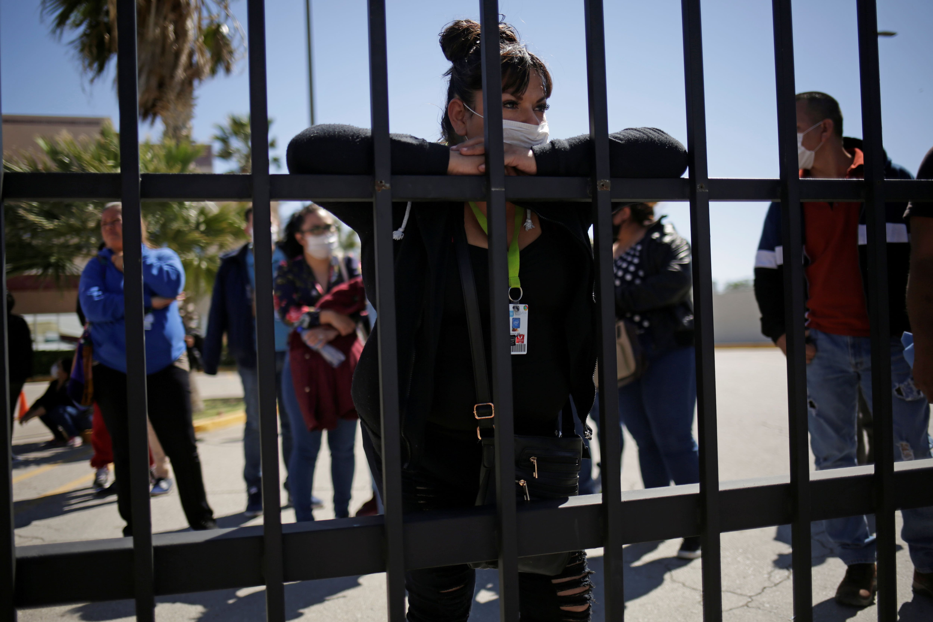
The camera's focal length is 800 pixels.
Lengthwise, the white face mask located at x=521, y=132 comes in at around 0.6ft.
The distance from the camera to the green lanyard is 5.7ft.
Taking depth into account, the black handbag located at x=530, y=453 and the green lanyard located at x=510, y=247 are 1.4ft apart.
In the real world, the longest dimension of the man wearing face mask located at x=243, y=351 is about 5.2ft.
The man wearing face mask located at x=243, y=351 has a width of 1.4ft.
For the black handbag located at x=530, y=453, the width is 0.7ft.
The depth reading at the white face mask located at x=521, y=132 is 5.6ft.
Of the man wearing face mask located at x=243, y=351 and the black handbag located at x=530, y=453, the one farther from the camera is the man wearing face mask.
